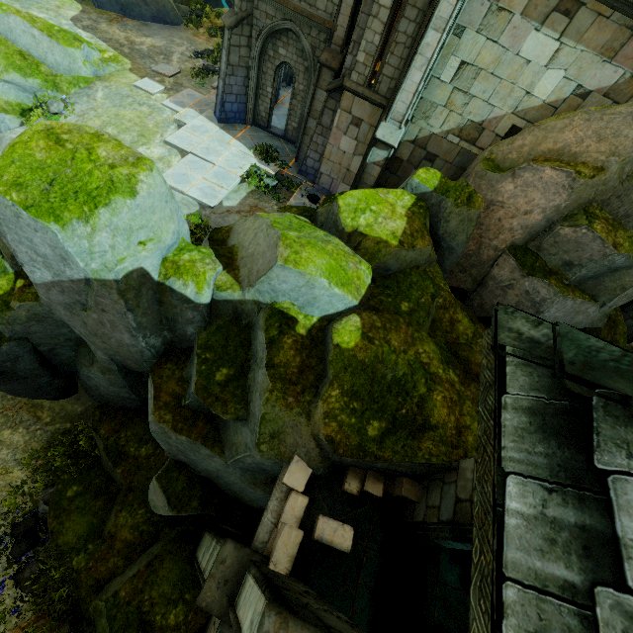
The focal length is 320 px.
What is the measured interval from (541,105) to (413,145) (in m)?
3.72

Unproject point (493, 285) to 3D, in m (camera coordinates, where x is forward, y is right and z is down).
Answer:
(9.32, 5.20, -0.92)

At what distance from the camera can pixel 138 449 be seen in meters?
9.22

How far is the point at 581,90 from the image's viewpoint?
8805 mm

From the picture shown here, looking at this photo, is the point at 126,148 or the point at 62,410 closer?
the point at 126,148

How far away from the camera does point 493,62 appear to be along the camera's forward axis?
29.5ft

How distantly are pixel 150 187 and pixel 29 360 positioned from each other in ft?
17.2

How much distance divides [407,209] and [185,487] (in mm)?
8330

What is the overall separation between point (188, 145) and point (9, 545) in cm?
1439

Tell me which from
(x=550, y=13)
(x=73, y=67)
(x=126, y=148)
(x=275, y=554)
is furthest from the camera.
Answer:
(x=73, y=67)

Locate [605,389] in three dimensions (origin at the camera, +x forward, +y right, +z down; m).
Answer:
(1.53, 1.40, 0.35)

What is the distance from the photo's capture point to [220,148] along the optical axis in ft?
44.8

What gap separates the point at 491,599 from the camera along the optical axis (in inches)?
49.3

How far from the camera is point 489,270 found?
9648 mm

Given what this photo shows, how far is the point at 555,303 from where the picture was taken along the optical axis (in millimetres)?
8492

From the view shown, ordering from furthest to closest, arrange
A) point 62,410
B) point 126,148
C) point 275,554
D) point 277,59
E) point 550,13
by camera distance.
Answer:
point 277,59 → point 62,410 → point 550,13 → point 126,148 → point 275,554

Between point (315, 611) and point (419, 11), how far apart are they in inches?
503

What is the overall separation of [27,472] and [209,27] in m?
25.3

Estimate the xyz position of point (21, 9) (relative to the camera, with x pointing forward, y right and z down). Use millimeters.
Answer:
(15961, -14889, -15487)

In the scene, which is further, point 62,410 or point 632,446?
point 62,410

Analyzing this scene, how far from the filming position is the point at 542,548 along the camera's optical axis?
4.15 feet

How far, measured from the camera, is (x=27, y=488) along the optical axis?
9117mm

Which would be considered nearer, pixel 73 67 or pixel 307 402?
pixel 307 402
